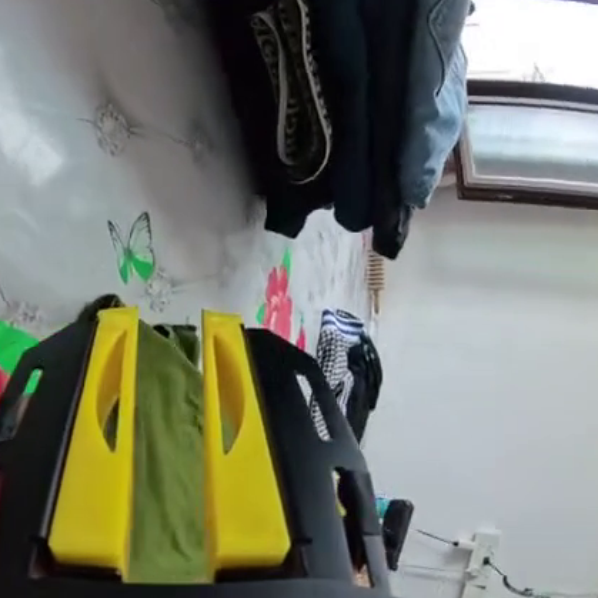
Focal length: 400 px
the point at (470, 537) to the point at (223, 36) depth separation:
1.0 m
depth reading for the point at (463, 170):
1.6 m
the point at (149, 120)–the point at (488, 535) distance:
1.7 m
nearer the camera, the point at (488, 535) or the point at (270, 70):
the point at (270, 70)
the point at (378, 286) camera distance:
1.8 m
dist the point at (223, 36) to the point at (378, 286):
1.5 m
